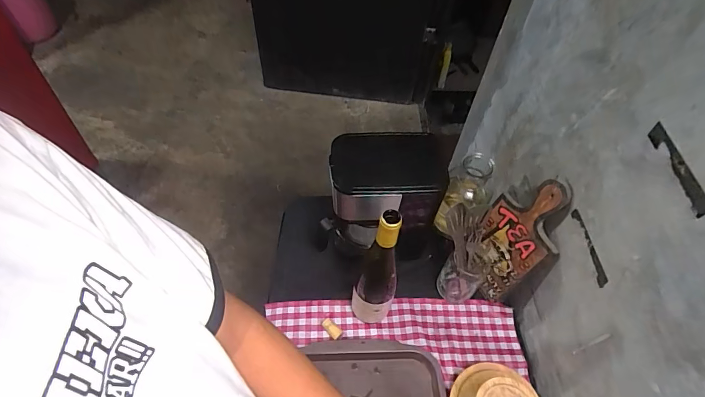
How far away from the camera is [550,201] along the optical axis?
65.4cm

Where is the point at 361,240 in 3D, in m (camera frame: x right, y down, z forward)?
(0.018, 0.087, 0.803)

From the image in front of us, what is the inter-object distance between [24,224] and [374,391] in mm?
625

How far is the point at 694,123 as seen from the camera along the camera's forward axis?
41.7 cm

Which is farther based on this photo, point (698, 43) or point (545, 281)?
point (545, 281)

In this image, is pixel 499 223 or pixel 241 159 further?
pixel 241 159

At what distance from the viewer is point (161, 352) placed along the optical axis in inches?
10.35

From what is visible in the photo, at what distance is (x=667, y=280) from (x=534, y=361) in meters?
0.35

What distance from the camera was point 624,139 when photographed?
0.52 meters

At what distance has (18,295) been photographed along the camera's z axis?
0.604ft

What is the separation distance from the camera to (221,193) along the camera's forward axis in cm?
176.3

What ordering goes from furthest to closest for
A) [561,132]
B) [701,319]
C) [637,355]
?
[561,132]
[637,355]
[701,319]

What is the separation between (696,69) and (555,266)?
35.8 centimetres

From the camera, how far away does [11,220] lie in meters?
0.19

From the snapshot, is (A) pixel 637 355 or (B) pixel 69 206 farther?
(A) pixel 637 355

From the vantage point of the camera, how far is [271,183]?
5.875 ft

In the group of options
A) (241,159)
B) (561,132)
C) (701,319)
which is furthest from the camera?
(241,159)

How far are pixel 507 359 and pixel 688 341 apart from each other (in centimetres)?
35.2

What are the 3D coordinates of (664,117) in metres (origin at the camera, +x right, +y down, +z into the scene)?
(0.366, -0.095, 0.458)

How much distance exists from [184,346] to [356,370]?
0.48 m

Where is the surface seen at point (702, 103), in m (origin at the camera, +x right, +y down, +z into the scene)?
(0.367, -0.100, 0.409)

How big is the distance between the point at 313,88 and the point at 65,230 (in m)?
2.09

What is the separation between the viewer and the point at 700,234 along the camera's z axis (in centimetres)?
41.0
